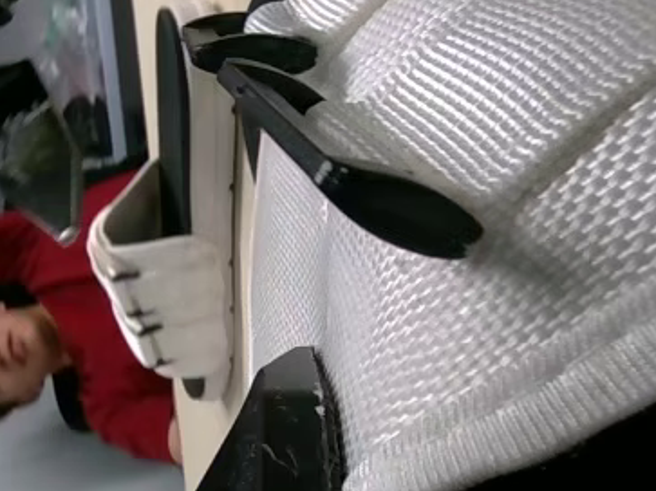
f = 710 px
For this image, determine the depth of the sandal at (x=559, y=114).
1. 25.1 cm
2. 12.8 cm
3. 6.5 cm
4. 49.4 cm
3.
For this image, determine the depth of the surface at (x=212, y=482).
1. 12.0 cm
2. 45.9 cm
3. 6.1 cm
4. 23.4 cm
3.
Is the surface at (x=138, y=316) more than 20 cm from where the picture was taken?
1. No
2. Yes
2.
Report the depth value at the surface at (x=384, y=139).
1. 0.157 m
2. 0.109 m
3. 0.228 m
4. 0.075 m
4.
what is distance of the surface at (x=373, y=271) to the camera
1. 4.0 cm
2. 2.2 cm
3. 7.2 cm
3.
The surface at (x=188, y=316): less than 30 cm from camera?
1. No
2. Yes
1.
